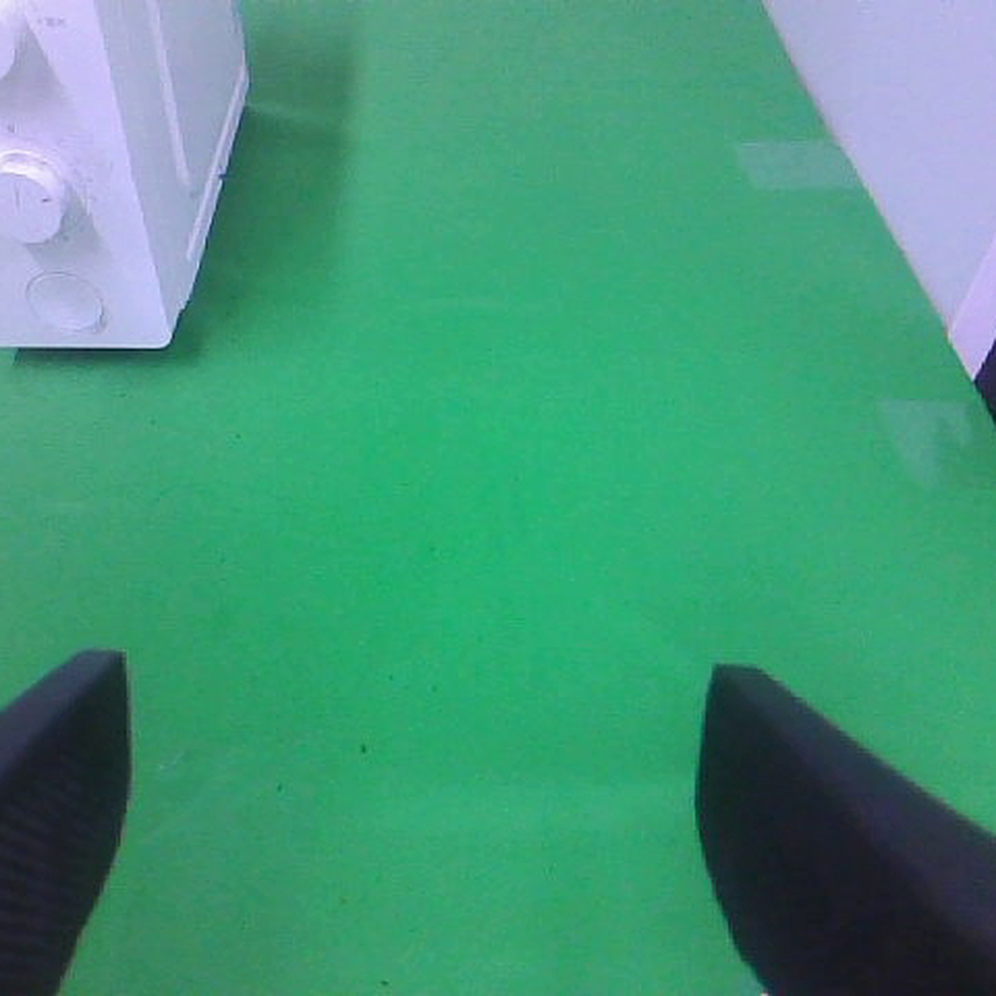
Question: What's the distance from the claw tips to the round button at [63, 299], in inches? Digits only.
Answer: 16.8

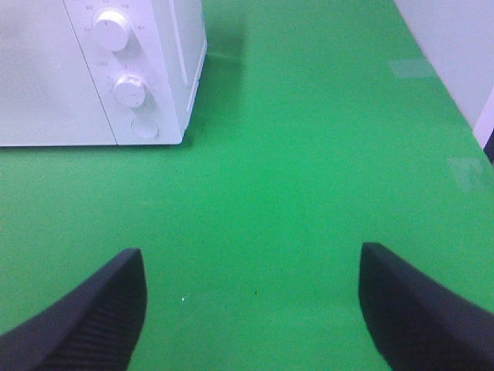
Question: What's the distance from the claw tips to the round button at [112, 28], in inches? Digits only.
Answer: 14.4

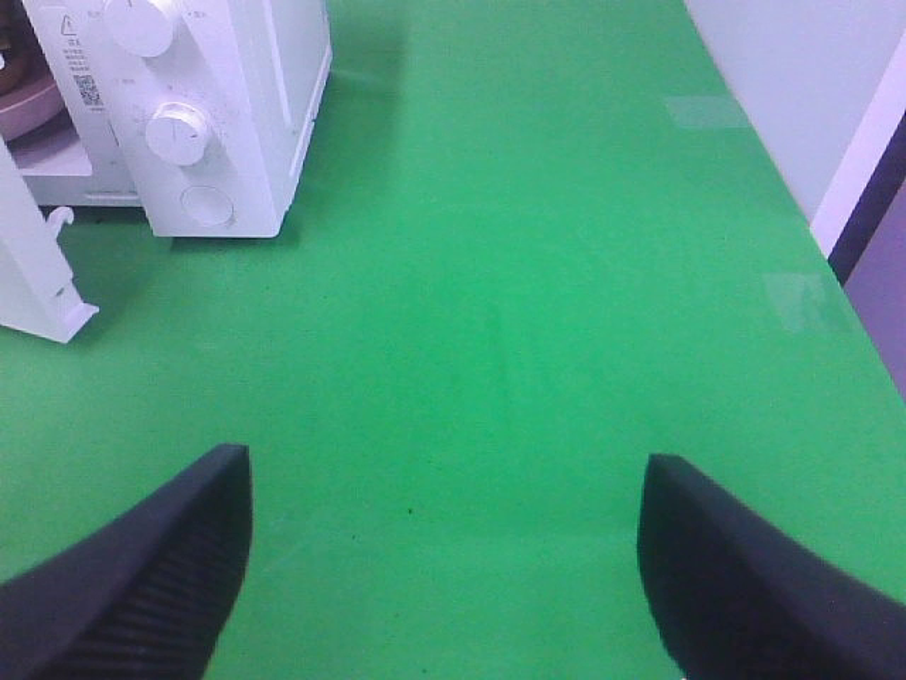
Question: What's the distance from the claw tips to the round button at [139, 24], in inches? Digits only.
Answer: 14.7

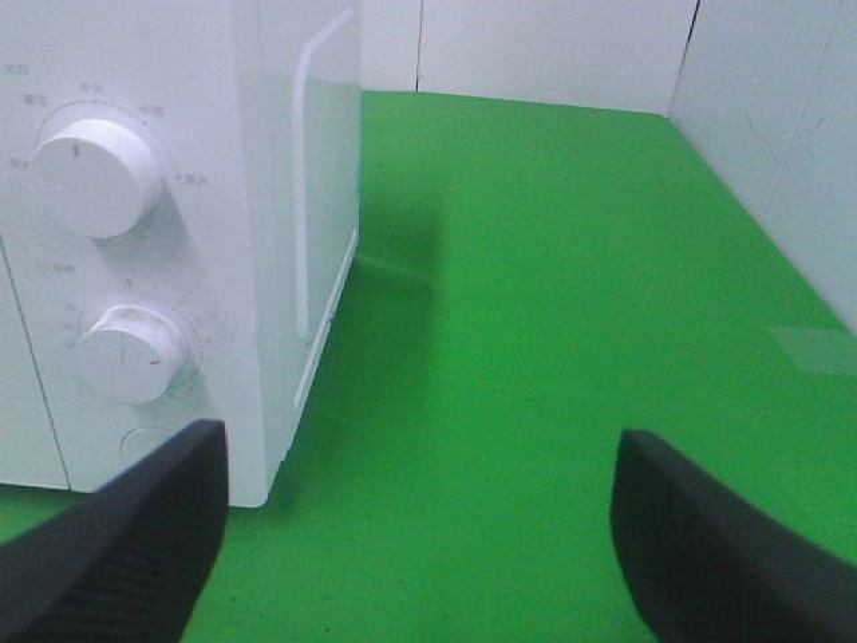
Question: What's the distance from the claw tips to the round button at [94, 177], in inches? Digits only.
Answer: 6.3

